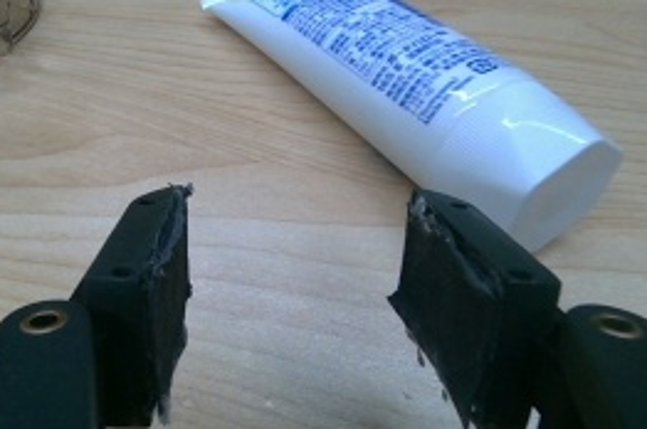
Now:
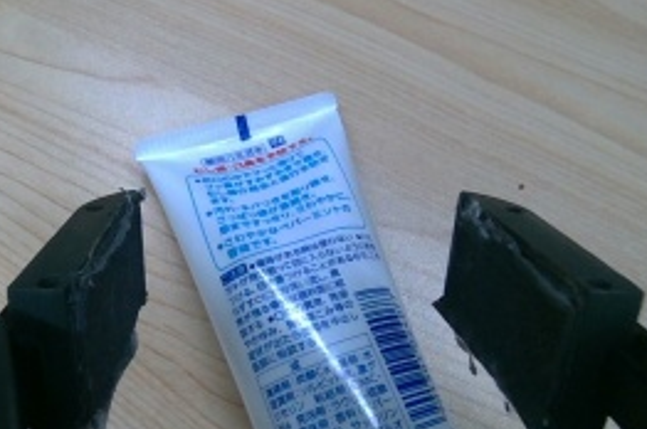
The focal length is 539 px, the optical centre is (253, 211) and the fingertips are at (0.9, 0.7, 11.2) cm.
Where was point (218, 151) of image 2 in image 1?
out of view
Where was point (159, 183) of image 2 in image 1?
[226, 12]
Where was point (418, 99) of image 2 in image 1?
out of view
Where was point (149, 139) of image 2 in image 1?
out of view
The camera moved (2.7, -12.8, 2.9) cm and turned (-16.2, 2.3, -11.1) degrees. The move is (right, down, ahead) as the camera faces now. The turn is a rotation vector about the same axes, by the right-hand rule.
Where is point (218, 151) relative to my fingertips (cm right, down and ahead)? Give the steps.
In image 1: out of view, so can't triangulate
Estimated depth ≈ 15.7 cm
Right of the camera = (x - centre x) × depth / focal length = (218 - 253) × 15.7 / 539 = -1.0 cm
Down from the camera = (y - centre y) × depth / focal length = (151 - 211) × 15.7 / 539 = -1.7 cm
Offset = (right, down, depth) - fingertips = (-1.0, -1.7, 15.7) - (0.9, 0.7, 11.2) = (-1.9, -2.4, 4.5) cm
If I closed now, would that point be between the fingertips? no
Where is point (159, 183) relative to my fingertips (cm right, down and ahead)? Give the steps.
In image 1: (226, 12)
Lens distortion: small
With the camera's turn undone = (226, 12) rotated by (16.2, -2.3, 11.1) degrees = (260, -191)
Parallax in y = -191 - 183 = -374 px
Pixels from centre = -191 - 211 = -402 px
Depth = (focal length × move down - pixels from centre × move ahead) / parallax = (539 × (-12.8) - (-402) × 2.9) / (-374) = (-6899.2 - (-1165.8)) / (-374) = -5733.4 / (-374) = 15.3 cm
Right of the camera = (x - centre x) × depth / focal length = (159 - 253) × 15.3 / 539 = -2.7 cm
Down from the camera = (y - centre y) × depth / focal length = (183 - 211) × 15.3 / 539 = -0.8 cm
Offset = (right, down, depth) - fingertips = (-2.7, -0.8, 15.3) - (0.9, 0.7, 11.2) = (-3.6, -1.5, 4.1) cm
If I closed now, would that point be between the fingertips? no
